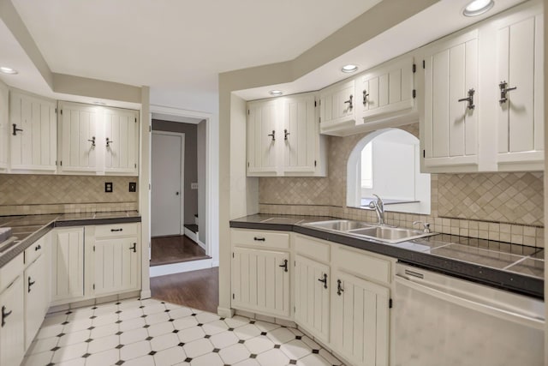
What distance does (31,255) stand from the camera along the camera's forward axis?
6.92 ft

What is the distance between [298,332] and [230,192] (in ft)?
4.55

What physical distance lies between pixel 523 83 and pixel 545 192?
2.10 ft

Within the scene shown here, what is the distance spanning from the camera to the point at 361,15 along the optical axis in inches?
72.6

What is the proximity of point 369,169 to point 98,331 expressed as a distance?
3918 mm

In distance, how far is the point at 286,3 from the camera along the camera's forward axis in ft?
5.79

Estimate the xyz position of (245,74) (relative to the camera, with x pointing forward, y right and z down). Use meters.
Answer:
(2.73, -0.27, -1.02)

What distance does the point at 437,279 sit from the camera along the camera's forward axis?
143 cm

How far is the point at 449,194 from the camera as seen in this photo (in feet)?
6.64

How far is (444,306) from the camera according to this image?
139 cm

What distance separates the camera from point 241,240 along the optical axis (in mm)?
2686

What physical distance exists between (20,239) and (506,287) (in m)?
2.75

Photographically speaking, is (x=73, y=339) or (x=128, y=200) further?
(x=128, y=200)

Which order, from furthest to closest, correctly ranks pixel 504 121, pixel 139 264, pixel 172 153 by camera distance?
pixel 172 153 → pixel 139 264 → pixel 504 121

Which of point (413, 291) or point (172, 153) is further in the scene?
point (172, 153)

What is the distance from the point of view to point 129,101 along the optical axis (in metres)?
3.18

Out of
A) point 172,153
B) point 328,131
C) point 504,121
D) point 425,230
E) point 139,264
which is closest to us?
point 504,121

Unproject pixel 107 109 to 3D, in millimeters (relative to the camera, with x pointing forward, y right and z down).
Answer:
(3248, -1866, -825)

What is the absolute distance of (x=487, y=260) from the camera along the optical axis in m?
1.36

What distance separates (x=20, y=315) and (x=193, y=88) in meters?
2.49

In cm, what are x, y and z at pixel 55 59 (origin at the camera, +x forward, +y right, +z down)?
(253, -191, -108)

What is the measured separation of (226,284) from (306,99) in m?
1.92

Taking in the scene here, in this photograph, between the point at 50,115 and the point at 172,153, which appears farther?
the point at 172,153
